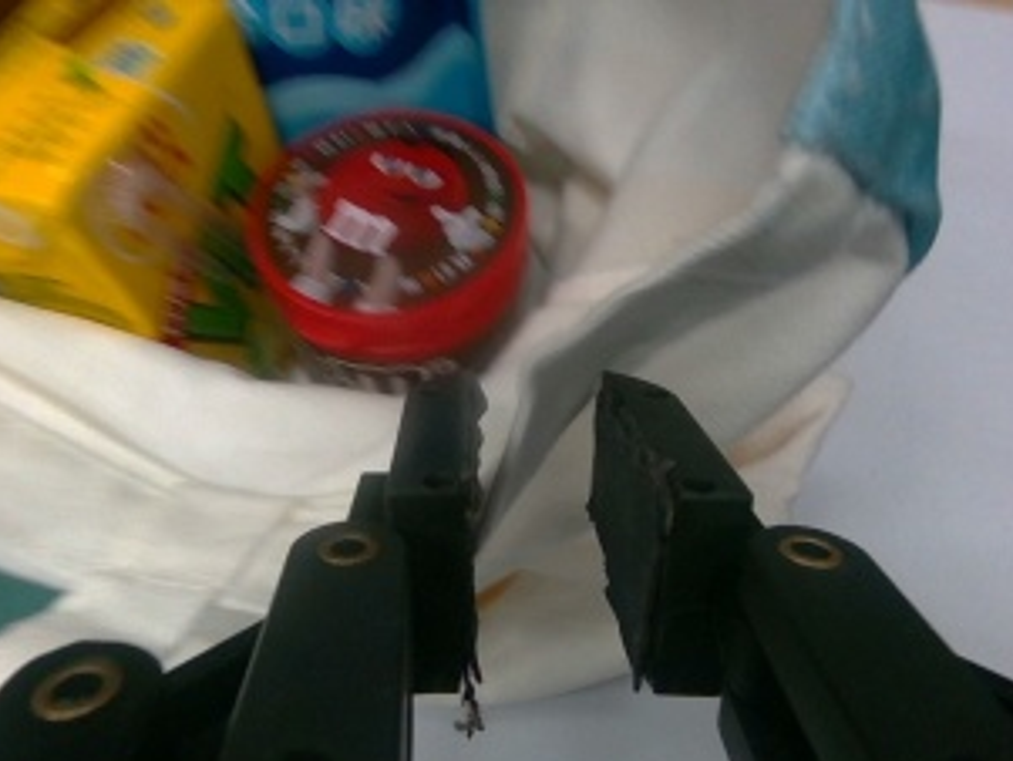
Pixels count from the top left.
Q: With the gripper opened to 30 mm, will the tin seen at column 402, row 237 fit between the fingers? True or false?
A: false
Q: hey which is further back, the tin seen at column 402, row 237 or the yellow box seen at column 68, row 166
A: the tin
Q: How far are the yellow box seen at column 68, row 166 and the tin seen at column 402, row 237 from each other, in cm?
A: ~6.5 cm
